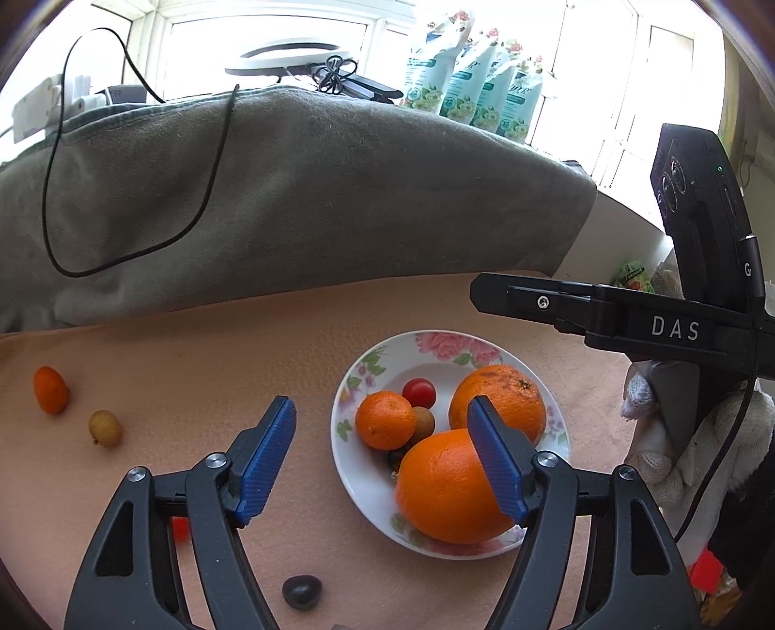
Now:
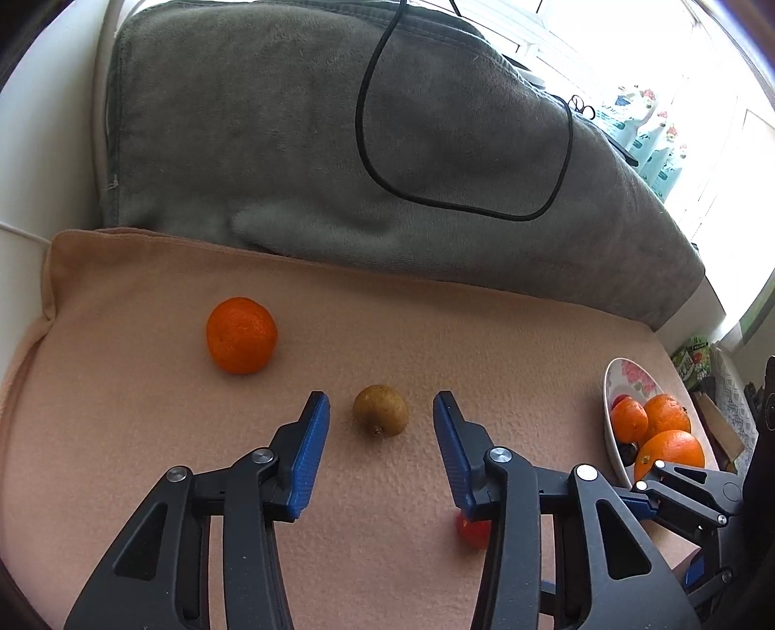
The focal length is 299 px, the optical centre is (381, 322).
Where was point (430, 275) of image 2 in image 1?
[162, 309]
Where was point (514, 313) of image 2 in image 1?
[261, 317]
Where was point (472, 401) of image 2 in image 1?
[182, 415]
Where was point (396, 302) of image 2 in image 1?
[145, 339]
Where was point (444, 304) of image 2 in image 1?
[185, 329]
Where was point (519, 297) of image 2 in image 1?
[271, 297]
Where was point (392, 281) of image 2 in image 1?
[145, 322]
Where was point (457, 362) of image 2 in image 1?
[178, 381]
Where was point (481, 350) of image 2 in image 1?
[207, 365]
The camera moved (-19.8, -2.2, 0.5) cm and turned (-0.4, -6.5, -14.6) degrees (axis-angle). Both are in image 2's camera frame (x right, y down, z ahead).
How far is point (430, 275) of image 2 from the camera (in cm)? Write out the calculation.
In image 1: (162, 309)
Lens distortion: too large to triangulate
Estimated depth: about 22.8 cm
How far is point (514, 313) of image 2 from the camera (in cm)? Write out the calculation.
In image 1: (261, 317)
Lens distortion: too large to triangulate
Estimated depth: about 26.0 cm
